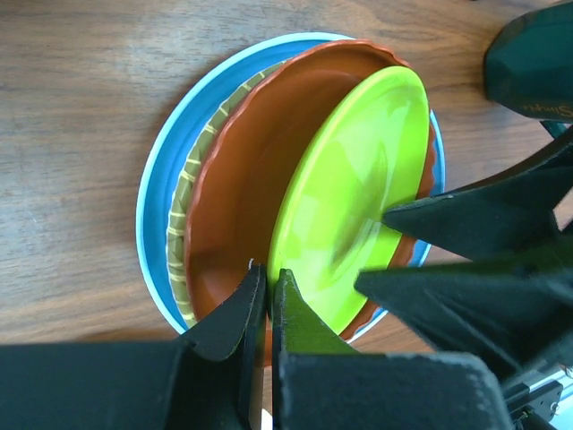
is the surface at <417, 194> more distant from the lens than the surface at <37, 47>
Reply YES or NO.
YES
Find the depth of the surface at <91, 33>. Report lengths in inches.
6.1 in or so.
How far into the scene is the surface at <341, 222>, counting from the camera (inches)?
The camera is 7.9 in from the surface at <341, 222>.
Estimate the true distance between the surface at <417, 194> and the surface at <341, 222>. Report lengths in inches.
About 2.5 in apart.
